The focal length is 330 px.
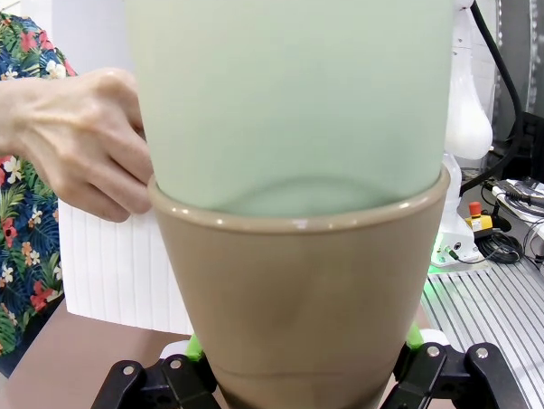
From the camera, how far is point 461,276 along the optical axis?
2.400ft

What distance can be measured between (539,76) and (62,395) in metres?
3.877

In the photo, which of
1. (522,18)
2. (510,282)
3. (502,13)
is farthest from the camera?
(502,13)

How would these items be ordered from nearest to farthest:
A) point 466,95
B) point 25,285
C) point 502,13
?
point 25,285 → point 466,95 → point 502,13

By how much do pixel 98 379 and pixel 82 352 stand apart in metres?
0.062

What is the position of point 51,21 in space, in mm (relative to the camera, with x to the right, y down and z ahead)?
(-1207, -1012, 1308)

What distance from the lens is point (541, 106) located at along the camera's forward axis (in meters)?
2.352

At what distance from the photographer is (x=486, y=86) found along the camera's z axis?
3.109 meters

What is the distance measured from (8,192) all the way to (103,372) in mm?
373

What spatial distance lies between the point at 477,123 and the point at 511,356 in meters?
0.496

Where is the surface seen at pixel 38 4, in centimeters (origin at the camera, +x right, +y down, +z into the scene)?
(-129.7, -111.6, 123.7)

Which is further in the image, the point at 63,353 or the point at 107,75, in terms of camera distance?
the point at 63,353

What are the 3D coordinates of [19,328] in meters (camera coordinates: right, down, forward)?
(-0.473, 0.229, 0.451)

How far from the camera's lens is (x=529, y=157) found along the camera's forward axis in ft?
6.862

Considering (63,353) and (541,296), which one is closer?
(63,353)

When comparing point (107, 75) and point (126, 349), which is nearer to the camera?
point (107, 75)

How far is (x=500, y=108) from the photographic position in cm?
307.6

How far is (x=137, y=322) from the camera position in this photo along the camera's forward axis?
8.57 inches

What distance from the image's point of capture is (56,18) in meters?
1.335

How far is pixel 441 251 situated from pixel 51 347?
87.0 centimetres

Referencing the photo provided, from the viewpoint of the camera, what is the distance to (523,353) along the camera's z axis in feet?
1.563

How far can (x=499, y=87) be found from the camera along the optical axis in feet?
9.945

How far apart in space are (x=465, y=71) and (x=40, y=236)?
92.8 centimetres
